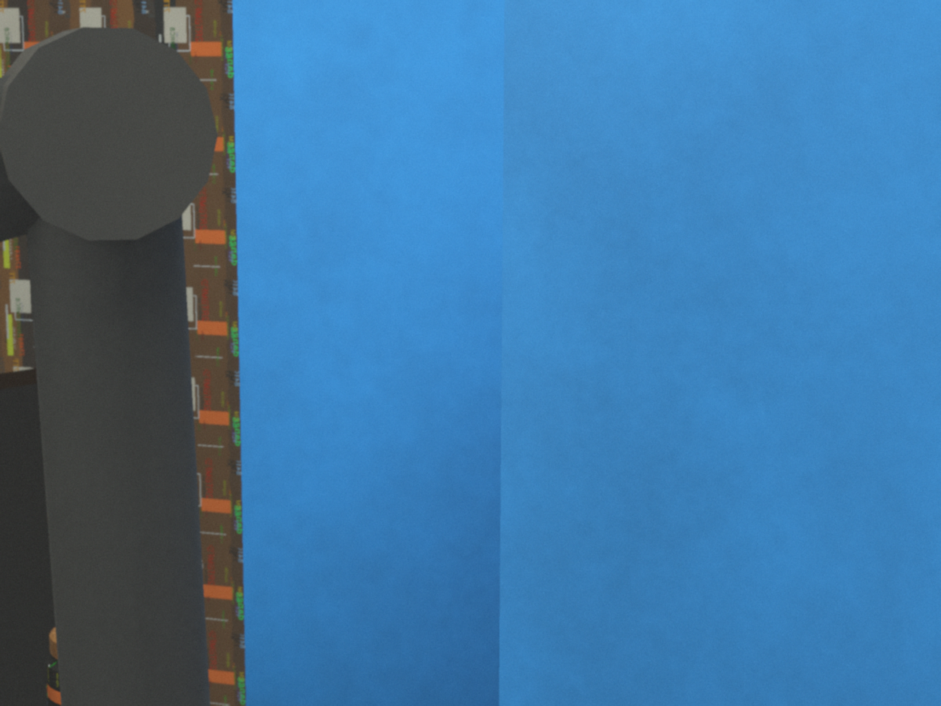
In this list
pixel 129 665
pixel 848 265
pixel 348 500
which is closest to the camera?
pixel 129 665

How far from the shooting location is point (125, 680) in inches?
20.31

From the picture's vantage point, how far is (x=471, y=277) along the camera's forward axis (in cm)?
108.4

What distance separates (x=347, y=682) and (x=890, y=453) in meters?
0.606

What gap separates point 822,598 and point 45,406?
312 millimetres

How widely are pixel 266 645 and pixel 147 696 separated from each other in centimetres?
65.4

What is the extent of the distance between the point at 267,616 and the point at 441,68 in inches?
15.49

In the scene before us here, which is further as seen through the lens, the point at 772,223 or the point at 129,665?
the point at 772,223

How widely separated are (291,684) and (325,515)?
0.125 m

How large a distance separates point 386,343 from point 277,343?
2.99 inches

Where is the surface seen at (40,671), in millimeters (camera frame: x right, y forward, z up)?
(-755, 2949, -558)

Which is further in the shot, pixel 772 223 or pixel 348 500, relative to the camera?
pixel 348 500

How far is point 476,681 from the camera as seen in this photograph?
3.705 ft

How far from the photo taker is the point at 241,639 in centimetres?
359.5

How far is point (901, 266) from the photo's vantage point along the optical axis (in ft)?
2.029

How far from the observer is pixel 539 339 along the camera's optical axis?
2.297 ft

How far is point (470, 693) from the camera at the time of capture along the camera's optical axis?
3.713ft

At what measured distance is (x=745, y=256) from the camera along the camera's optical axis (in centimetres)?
64.9

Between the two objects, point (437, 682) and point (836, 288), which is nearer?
point (836, 288)

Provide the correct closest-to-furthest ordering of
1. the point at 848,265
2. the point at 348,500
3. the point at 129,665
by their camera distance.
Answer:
the point at 129,665 < the point at 848,265 < the point at 348,500

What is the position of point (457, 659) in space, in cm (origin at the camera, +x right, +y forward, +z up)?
(-0.9, 113.0, -20.6)

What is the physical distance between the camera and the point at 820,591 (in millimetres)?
653

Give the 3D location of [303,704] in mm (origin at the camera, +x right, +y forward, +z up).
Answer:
(-116, 1164, -244)
